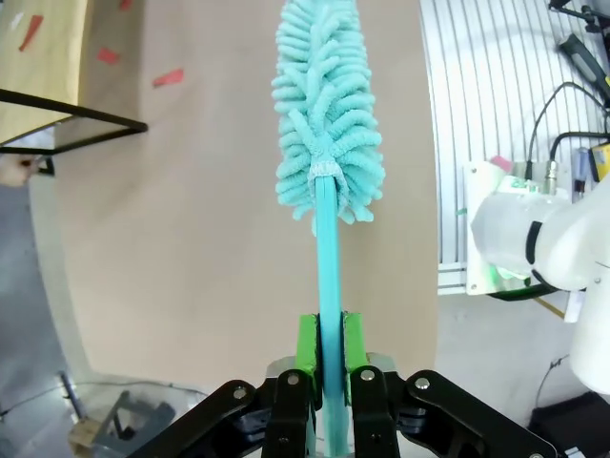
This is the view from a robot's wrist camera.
the spot at pixel (45, 96) depth from viewpoint: 11 inches.
front-most of the spot at pixel (76, 408), the spot at pixel (198, 372): The spot at pixel (198, 372).
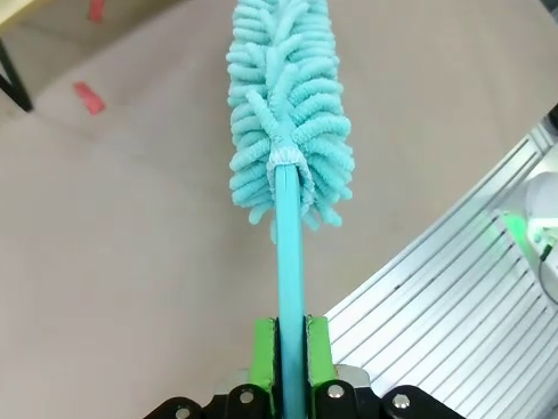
the spot at pixel (82, 244) depth from viewpoint: 16 inches.
front-most of the spot at pixel (74, 394), the spot at pixel (307, 185): The spot at pixel (307, 185).
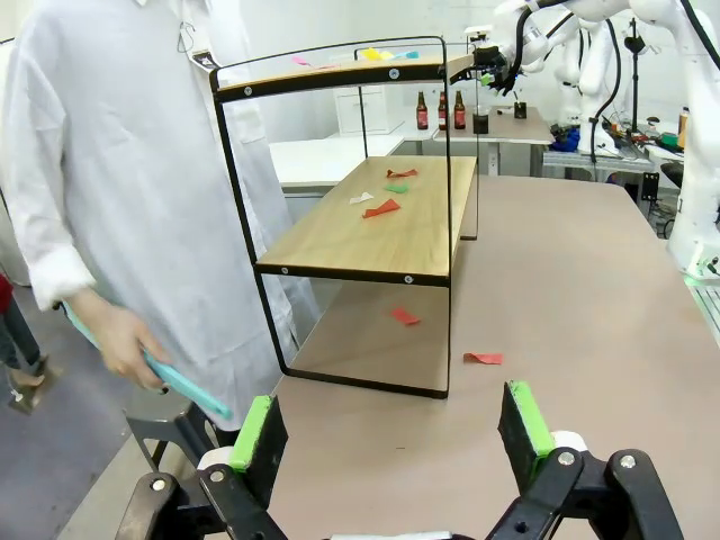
the spot at pixel (531, 37) depth from viewpoint: 35 inches.
front-most of the spot at pixel (407, 97), the spot at pixel (366, 303): The spot at pixel (366, 303).
